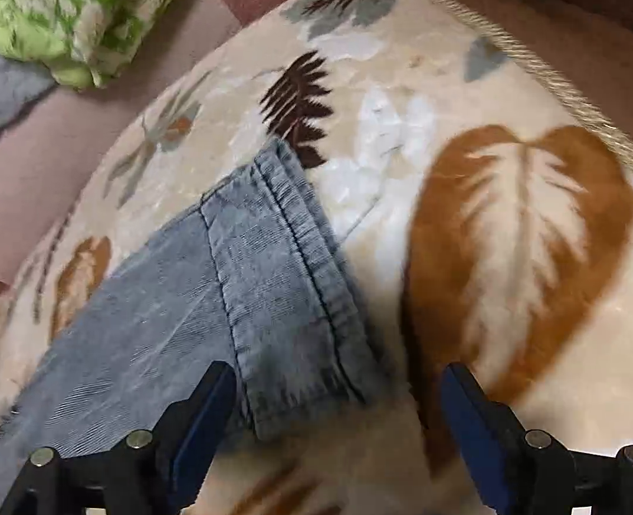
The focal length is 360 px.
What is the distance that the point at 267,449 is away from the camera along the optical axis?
0.514 ft

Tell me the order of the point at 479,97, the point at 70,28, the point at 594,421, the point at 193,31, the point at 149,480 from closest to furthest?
1. the point at 149,480
2. the point at 594,421
3. the point at 479,97
4. the point at 70,28
5. the point at 193,31

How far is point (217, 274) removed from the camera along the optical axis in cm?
20.7

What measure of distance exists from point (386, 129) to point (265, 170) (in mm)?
79

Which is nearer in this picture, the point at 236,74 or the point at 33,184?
the point at 236,74

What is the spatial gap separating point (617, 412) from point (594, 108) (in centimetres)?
15.6

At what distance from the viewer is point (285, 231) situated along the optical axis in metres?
0.197

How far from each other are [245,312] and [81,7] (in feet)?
1.074

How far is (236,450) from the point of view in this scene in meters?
0.158

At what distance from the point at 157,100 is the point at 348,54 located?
26.3 centimetres

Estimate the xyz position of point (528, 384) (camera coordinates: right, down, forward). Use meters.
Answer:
(0.082, 0.050, 0.118)

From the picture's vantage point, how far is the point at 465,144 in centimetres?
17.0

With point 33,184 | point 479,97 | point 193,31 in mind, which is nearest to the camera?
point 479,97

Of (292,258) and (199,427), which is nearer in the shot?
(199,427)

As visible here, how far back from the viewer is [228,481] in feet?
0.491

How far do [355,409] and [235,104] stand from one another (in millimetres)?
255

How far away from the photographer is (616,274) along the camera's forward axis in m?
0.110

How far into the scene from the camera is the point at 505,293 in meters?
0.134

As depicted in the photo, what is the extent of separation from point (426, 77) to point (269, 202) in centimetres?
12.8

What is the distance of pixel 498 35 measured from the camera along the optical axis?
19.4 centimetres

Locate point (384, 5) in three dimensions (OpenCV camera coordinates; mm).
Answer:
(56, -222, 258)

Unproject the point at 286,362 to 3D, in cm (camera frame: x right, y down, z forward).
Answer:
(-1.4, 4.8, 16.1)
